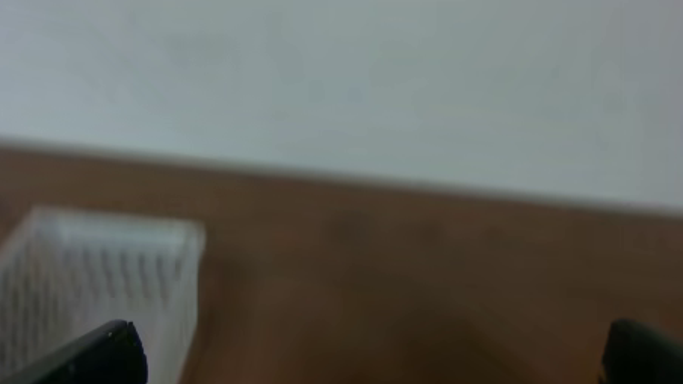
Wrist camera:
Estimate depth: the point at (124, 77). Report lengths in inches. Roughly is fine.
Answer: 20
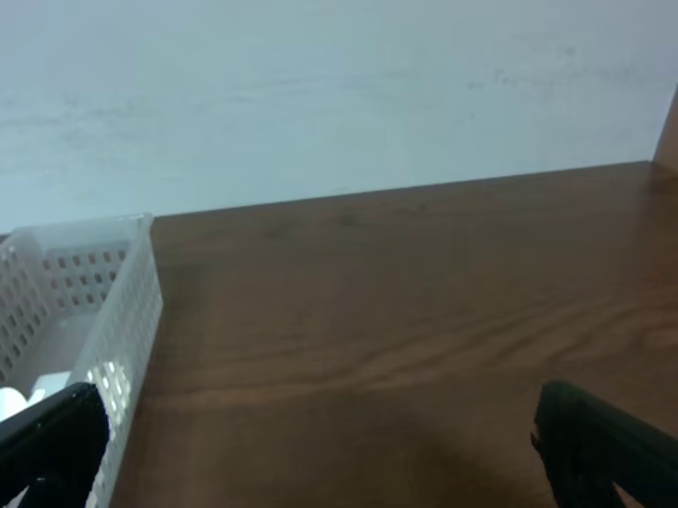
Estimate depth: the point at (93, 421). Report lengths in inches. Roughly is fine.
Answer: 4
